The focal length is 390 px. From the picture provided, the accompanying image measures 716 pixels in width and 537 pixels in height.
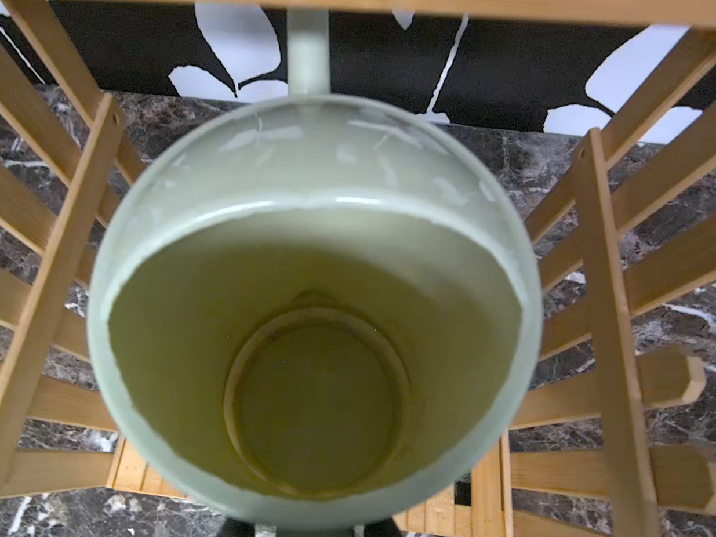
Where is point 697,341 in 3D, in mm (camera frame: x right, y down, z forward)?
(273, 58, 358)

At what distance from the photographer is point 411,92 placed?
1.353ft

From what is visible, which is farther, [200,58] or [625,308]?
[200,58]

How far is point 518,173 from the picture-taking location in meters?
0.410

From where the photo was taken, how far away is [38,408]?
0.178 metres

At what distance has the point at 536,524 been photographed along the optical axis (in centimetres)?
24.1

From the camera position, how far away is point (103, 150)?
211mm

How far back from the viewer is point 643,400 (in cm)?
17.8

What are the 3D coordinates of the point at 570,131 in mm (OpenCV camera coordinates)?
(209, -126, 442)

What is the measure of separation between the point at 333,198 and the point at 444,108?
1.249 ft

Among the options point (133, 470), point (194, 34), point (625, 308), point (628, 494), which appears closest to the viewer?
point (628, 494)

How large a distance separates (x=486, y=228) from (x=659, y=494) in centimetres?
14.4

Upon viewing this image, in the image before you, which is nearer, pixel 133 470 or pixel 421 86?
pixel 133 470

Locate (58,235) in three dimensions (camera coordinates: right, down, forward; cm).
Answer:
(-15.2, -1.6, 18.0)

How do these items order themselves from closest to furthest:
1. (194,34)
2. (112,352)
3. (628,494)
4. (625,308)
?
(112,352), (628,494), (625,308), (194,34)

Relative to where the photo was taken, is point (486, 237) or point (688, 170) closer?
point (486, 237)

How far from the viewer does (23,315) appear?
6.43 inches

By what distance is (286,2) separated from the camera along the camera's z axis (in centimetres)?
7.2

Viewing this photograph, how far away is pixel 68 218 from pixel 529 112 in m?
0.413

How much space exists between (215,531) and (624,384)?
0.866ft

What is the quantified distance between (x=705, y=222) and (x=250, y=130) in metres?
0.170

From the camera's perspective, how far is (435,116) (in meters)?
0.434

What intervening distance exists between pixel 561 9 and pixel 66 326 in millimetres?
236
